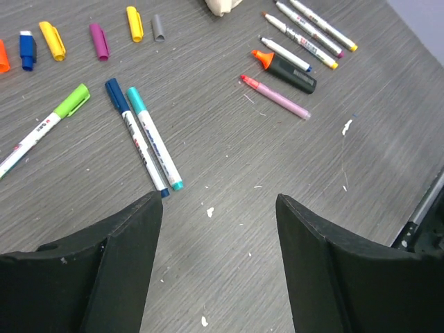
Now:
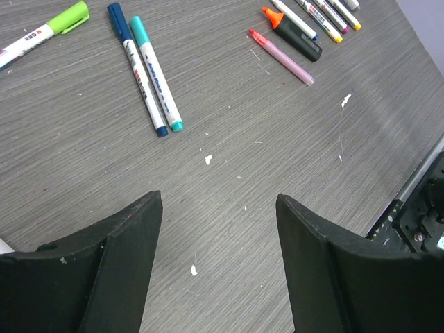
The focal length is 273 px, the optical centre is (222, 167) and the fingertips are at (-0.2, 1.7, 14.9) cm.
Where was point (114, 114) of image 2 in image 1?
[119, 183]
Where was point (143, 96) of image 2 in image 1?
[144, 162]
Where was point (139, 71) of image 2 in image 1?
[138, 140]
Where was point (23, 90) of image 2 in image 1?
[39, 175]
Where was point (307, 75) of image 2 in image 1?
[303, 110]
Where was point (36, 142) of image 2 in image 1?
[53, 221]
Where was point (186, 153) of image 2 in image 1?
[189, 209]
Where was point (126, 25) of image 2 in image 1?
[123, 97]
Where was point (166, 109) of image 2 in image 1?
[165, 171]
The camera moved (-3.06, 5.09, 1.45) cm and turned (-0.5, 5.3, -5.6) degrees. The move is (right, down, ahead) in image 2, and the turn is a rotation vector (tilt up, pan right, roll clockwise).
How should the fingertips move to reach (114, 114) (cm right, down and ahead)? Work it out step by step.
Match in image 1: (119, 183)
Lens distortion: small
With the camera's turn undone = (119, 183) rotated by (0.5, -5.3, 5.6) degrees = (88, 169)
Parallax in y = 169 − 114 = 55 px
Pixels from centre = 169 − 167 = 2 px
Depth = (focal length × move down − pixels from centre × move ahead) / parallax = (273 × 5.09 − 2 × 1.45) / 55 = (1389.57 − 2.9) / 55 = 1386.67 / 55 = 25.2 cm
Right of the camera = (x − centre x) × depth / focal length = (114 − 222) × 25.2 / 273 = -10.0 cm
Down from the camera = (y − centre y) × depth / focal length = (114 − 167) × 25.2 / 273 = -4.9 cm
From the fingertips = (right, down, depth) − fingertips = (-10.0, -4.9, 25.2) − (-0.2, 1.7, 14.9) = (-9.8, -6.6, 10.3) cm
Is that point where the fingertips would close? no
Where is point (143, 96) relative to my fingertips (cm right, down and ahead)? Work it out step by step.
Match in image 1: (144, 162)
Lens distortion: small
With the camera's turn undone = (144, 162) rotated by (0.5, -5.3, 5.6) degrees = (117, 150)
Parallax in y = 150 − 96 = 54 px
Pixels from centre = 150 − 167 = -17 px
Depth = (focal length × move down − pixels from centre × move ahead) / parallax = (273 × 5.09 − (-17) × 1.45) / 54 = (1389.57 − (-24.65)) / 54 = 1414.22 / 54 = 26.2 cm
Right of the camera = (x − centre x) × depth / focal length = (143 − 222) × 26.2 / 273 = -7.6 cm
Down from the camera = (y − centre y) × depth / focal length = (96 − 167) × 26.2 / 273 = -6.8 cm
From the fingertips = (right, down, depth) − fingertips = (-7.6, -6.8, 26.2) − (-0.2, 1.7, 14.9) = (-7.4, -8.5, 11.3) cm
Is that point where the fingertips would close? no
